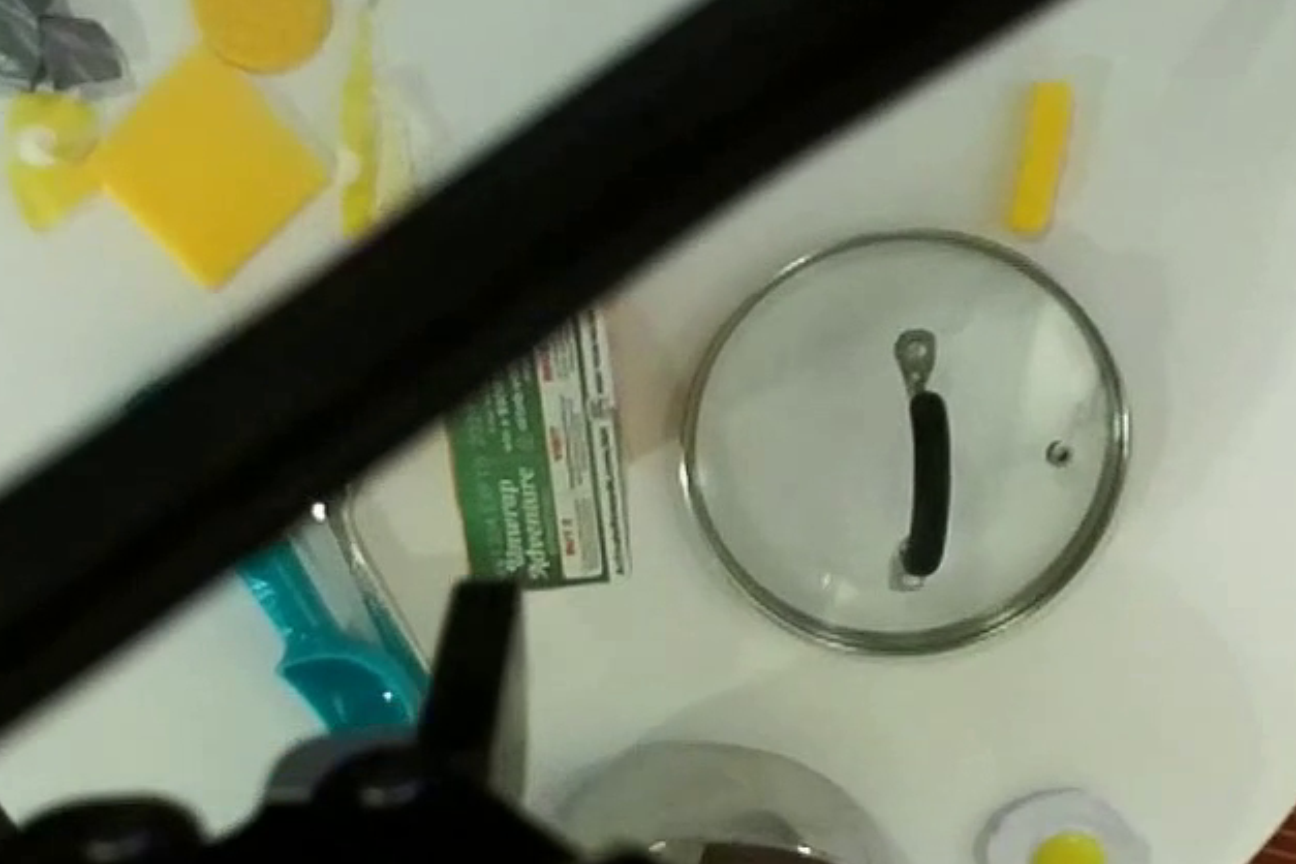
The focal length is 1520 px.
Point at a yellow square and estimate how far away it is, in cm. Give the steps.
Location: (213, 172)
Endpoints: (141, 96), (272, 234)
Span in pixels = √((272 - 141)² + (234 - 96)²) = 190 px
True span ≈ 6.5 cm
Depth = focal length · true span / span in pixels = 1520 · 6.5 / 190 = 52.0 cm
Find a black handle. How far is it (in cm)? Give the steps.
Location: (931, 441)
Endpoints: (921, 578), (934, 394)
Span in pixels = √((934 - 921)² + (578 - 394)²) = 184 px
True span ≈ 6.6 cm
Depth = focal length · true span / span in pixels = 1520 · 6.6 / 184 = 54.5 cm
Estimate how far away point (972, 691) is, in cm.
61.3
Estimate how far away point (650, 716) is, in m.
0.62
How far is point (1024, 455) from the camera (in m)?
0.58
